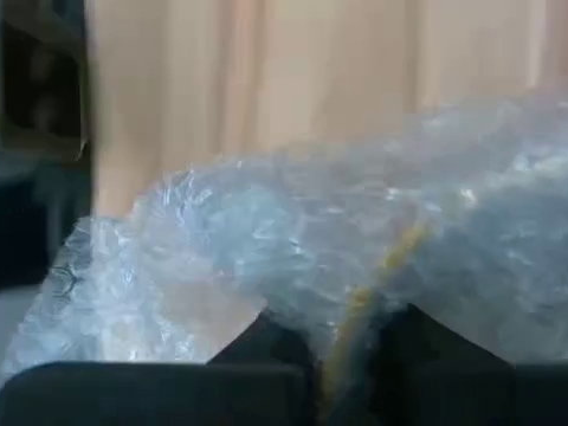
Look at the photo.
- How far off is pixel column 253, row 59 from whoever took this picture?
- 6.4 in
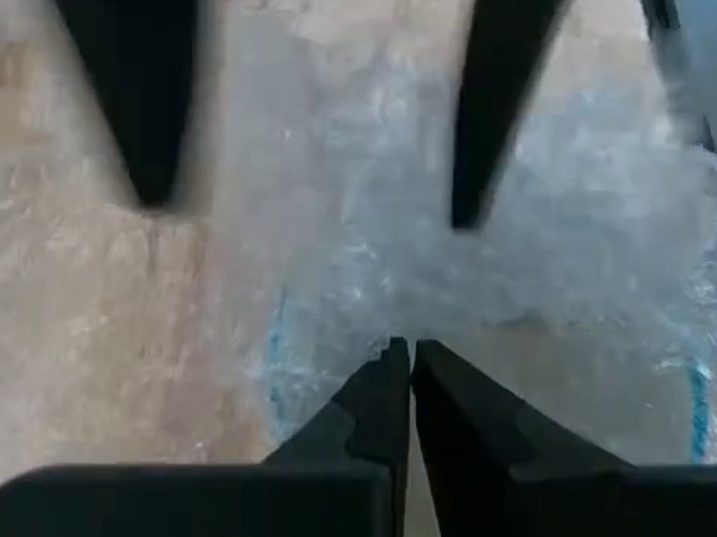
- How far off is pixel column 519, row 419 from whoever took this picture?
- 2.7 in
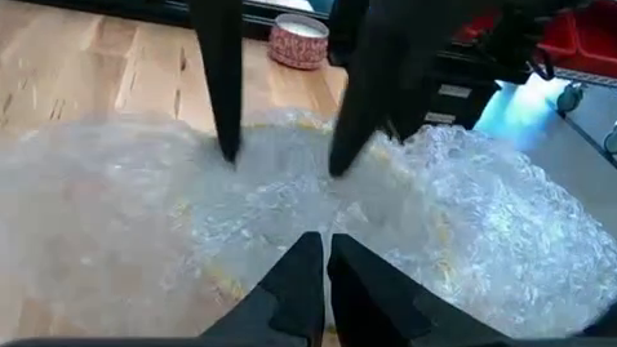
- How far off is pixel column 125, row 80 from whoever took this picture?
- 12.8 in
